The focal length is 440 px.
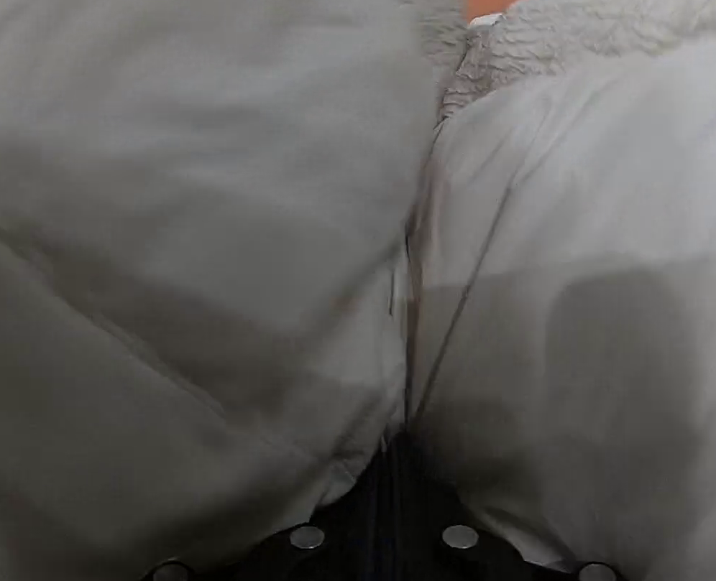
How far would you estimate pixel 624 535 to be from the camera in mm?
64

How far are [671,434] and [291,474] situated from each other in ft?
0.241

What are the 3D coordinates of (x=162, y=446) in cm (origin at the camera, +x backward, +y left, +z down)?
(-6.8, 3.5, 2.6)

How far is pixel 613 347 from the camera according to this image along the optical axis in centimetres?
7.6

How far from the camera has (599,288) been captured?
0.082 m

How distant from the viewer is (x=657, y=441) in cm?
6.4

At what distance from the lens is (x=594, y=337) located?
80 millimetres

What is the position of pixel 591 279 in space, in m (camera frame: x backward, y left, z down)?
(-0.083, -0.048, -0.003)

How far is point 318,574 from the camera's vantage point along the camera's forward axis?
0.064m

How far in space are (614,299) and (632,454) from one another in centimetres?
3.1

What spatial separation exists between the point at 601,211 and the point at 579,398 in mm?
42

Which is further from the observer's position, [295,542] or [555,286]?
[555,286]

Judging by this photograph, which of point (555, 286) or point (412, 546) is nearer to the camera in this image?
point (412, 546)

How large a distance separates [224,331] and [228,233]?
19mm

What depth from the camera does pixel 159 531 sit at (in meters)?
0.065

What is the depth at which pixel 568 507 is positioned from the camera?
75 millimetres

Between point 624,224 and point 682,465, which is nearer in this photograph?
point 682,465

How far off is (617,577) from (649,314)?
0.164 feet

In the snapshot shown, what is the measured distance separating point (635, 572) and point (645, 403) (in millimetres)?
33

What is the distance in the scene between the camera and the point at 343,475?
90mm

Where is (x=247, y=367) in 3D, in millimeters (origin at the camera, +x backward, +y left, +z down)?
(-82, 21, 14)
